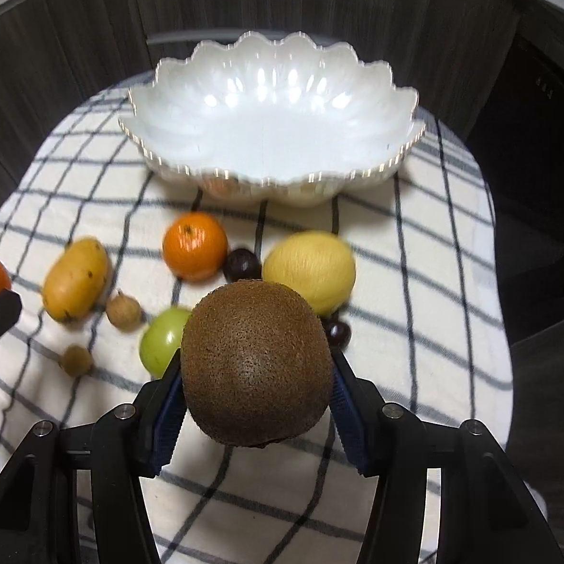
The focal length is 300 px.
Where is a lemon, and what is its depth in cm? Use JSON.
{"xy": [310, 261], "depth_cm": 16.6}
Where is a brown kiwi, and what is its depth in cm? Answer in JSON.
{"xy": [257, 363], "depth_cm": 8.4}
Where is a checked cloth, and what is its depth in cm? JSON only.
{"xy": [289, 503], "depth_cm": 14.7}
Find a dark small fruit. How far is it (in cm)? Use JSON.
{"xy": [337, 330], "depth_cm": 17.5}
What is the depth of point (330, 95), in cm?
29.7
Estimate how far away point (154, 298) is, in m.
0.21
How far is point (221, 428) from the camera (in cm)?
8.2
